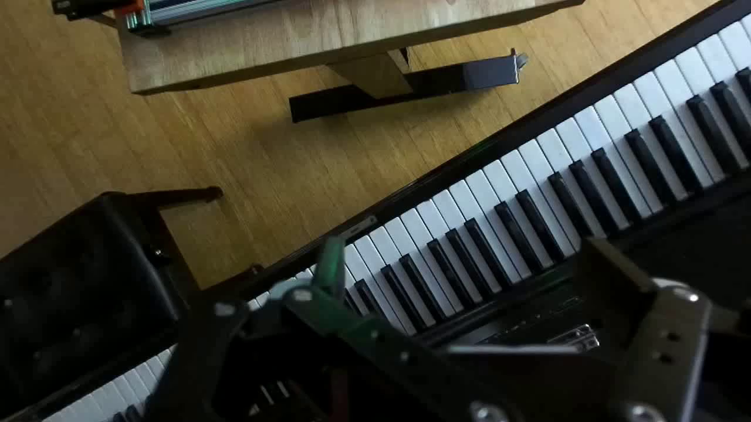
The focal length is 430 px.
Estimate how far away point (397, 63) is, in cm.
75.6
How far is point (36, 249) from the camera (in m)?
1.018
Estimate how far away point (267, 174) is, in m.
1.367
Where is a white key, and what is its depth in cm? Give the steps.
Pixel: (648, 85)
Opposite edges: (642, 76), (703, 186)
Size in the image = √((703 - 642)² + (186 - 76)²) = 126 px
True size ≈ 13.9 cm
Depth = focal length × true size / size in the image = 430 × 13.9 / 126 = 47.4 cm
